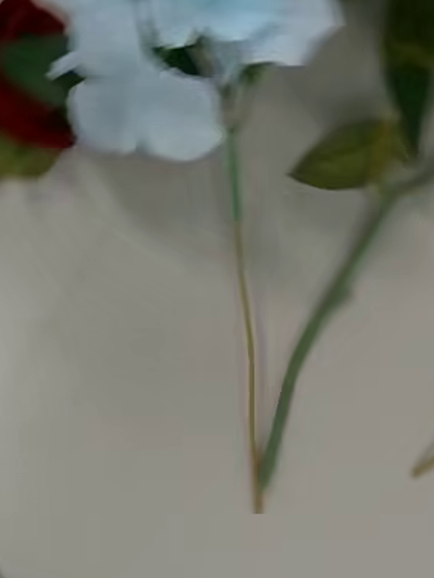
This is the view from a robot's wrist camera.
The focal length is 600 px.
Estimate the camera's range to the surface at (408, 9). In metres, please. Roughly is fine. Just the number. 0.26
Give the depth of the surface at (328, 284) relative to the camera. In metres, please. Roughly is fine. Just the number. 0.30
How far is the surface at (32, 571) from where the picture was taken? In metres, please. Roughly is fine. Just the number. 0.41
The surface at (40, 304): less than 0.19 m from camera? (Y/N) N
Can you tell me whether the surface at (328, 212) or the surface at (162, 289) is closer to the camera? surface at (328, 212)
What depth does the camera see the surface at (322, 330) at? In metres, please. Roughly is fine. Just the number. 0.30
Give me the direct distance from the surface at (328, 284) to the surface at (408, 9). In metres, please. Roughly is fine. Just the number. 0.13
